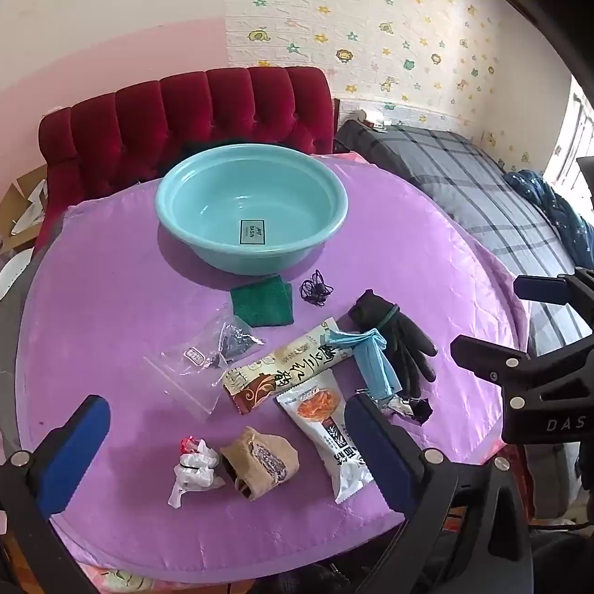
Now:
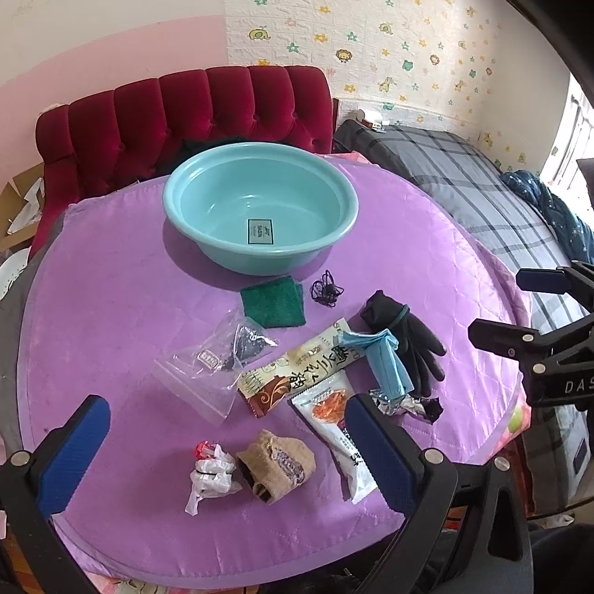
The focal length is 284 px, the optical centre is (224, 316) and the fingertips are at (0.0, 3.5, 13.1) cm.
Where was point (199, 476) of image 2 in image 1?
[182, 469]
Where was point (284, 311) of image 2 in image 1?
[272, 310]
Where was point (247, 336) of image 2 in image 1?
[232, 334]
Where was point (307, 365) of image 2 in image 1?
[293, 363]
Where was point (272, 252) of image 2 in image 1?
[260, 252]
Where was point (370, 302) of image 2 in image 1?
[360, 301]
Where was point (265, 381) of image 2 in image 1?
[250, 379]
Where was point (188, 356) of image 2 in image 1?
[177, 353]
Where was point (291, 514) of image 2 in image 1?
[275, 511]
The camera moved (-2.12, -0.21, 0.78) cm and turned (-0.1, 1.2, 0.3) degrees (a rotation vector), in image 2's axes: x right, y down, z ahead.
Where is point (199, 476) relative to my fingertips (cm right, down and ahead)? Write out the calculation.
Same point in image 1: (182, 469)
Lens distortion: too large to triangulate
Depth ≈ 23.4 cm
Right of the camera ≈ -2.3 cm
Down from the camera ≈ 15.0 cm
Offset = (right, down, depth) - fingertips = (-2.3, 15.0, 23.4) - (0.0, 3.5, 13.1) = (-2.3, 11.5, 10.3) cm
Would closing now pinch that exact spot? no
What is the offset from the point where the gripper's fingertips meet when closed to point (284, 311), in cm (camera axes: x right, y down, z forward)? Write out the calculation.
Same point in image 1: (272, 310)
Lens distortion: small
Corrected for the turn = (272, 310) rotated by (0.1, -1.2, -0.3) degrees = (266, 309)
Shift in x = 266 - 284 = -18 px
Pixels from centre = 266 - 224 = 42 px
Depth = (focal length × move right - pixels from centre × move ahead) / shift = (284 × (-2.12) - 42 × 0.78) / (-18) = (-602.08 - 32.76) / (-18) = -634.84 / (-18) = 35.3 cm
Right of the camera = (x - centre x) × depth / focal length = (284 - 224) × 35.3 / 284 = 7.5 cm
Down from the camera = (y - centre y) × depth / focal length = (311 - 316) × 35.3 / 284 = -0.6 cm
Offset = (right, down, depth) - fingertips = (7.5, -0.6, 35.3) - (0.0, 3.5, 13.1) = (7.5, -4.1, 22.2) cm
Would closing now pinch that exact spot? no
